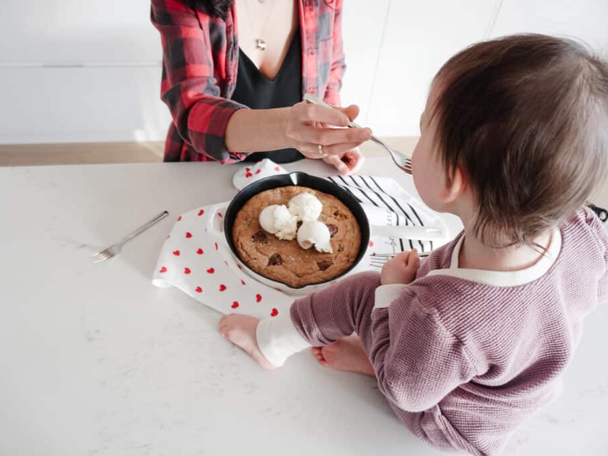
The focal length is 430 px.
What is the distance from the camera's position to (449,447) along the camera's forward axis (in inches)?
24.4

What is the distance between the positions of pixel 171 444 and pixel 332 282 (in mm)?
330

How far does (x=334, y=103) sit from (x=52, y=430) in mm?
1022

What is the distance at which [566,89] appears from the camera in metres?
0.42

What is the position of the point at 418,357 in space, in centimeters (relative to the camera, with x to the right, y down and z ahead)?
(14, 16, 53)

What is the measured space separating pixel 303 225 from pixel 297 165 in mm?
313

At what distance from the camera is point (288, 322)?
2.23 feet

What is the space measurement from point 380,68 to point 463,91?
1771 millimetres

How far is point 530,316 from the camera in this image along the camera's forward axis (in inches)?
20.8

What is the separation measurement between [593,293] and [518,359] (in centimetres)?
15

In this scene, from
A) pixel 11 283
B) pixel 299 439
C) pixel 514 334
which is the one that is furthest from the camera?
pixel 11 283

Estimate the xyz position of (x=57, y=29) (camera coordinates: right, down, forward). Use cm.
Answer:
(-101, -82, 176)

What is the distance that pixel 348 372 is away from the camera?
69 cm

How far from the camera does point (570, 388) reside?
0.71 meters

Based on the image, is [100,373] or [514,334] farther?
[100,373]

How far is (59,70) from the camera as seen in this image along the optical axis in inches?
74.5

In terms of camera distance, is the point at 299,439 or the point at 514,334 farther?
the point at 299,439

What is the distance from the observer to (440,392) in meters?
0.54

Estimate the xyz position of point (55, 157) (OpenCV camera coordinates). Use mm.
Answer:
(-1207, -343, 2084)

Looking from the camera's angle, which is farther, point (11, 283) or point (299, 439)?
point (11, 283)

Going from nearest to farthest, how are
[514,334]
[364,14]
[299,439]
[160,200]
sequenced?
[514,334] < [299,439] < [160,200] < [364,14]

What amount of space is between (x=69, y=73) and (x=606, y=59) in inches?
80.7

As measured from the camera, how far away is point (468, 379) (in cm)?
54
